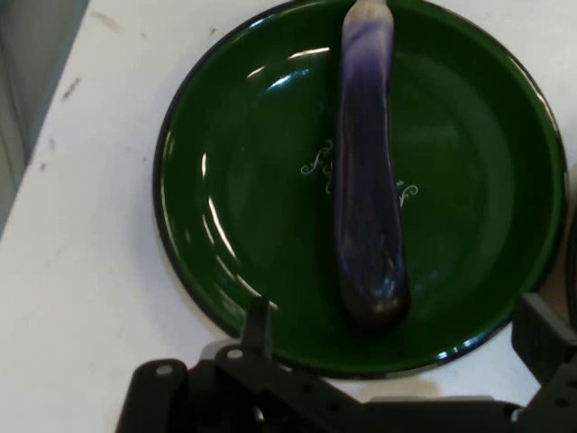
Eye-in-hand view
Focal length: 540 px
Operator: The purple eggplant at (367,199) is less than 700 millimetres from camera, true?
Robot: yes
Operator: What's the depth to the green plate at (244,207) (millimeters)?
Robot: 325
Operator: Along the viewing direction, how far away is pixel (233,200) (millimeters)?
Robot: 327
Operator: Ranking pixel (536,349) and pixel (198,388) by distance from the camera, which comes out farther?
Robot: pixel (536,349)
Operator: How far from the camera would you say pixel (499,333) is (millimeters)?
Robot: 300
